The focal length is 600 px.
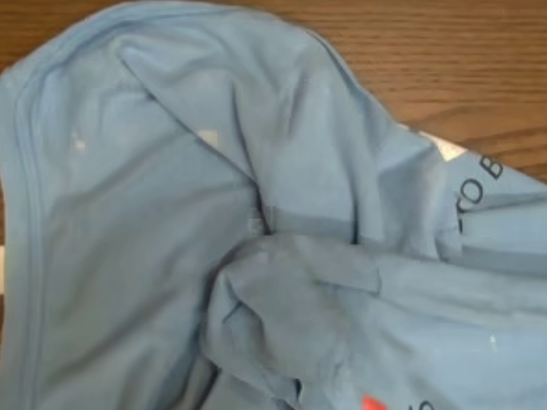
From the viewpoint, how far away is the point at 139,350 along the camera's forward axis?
32.7 centimetres

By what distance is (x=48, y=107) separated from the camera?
0.320m

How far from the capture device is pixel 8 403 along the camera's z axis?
12.48 inches

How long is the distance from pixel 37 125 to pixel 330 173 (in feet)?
0.516

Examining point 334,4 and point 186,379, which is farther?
point 334,4

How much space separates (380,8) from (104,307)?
0.229 meters

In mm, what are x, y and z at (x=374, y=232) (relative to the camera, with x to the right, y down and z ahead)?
(52, 15, 311)

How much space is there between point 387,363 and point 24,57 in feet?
0.807

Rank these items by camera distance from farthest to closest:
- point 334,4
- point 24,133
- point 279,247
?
point 334,4
point 24,133
point 279,247

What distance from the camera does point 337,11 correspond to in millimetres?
346

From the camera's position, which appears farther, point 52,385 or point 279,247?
point 52,385

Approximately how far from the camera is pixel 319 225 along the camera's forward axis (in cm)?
31.3

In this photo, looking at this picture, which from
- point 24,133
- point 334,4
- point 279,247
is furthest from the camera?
point 334,4

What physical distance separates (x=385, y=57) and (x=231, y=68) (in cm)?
9.0

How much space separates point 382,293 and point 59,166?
18.5 cm

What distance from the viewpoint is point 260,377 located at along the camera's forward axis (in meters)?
0.296

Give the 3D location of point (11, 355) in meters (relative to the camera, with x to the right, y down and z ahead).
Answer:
(-0.143, 0.083, 0.320)

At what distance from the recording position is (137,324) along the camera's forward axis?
328 millimetres

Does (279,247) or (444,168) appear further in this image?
(444,168)

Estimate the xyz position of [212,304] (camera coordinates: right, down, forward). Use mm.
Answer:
(-30, 49, 294)

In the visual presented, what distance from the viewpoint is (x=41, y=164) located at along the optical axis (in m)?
0.323

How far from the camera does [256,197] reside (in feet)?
1.102

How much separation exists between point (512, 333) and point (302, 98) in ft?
0.563
